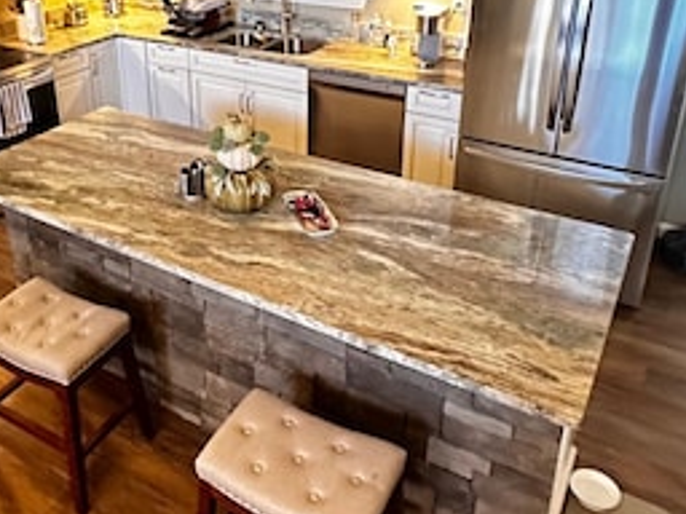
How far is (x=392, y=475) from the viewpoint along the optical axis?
202cm

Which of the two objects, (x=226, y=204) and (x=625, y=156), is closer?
(x=226, y=204)

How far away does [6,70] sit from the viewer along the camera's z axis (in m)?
3.76

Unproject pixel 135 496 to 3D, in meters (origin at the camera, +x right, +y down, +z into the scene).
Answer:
(-0.78, 0.84, 2.57)

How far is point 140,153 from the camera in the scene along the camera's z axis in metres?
2.66

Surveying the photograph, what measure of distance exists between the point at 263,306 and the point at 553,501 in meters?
0.99

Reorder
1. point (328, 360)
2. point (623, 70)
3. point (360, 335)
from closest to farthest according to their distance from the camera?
point (360, 335)
point (328, 360)
point (623, 70)

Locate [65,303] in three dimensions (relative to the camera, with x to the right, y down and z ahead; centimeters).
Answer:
(-104, 17, 243)

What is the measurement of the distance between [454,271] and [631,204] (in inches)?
66.9

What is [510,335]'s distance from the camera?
75.7 inches

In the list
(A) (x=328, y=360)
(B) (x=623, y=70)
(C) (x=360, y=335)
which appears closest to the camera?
(C) (x=360, y=335)

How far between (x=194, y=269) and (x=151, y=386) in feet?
3.33

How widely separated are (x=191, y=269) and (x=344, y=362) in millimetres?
587

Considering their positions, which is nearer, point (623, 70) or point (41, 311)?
point (41, 311)

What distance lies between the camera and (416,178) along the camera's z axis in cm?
404

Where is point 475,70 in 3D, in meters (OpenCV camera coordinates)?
(0.65, -0.97, 3.47)

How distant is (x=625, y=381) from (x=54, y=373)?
237cm

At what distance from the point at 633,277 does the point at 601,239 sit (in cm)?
145

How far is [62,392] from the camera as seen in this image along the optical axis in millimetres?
2262

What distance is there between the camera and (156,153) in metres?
2.67

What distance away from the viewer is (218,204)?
7.66 ft

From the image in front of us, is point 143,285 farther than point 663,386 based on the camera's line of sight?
No

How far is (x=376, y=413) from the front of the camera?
7.64 ft
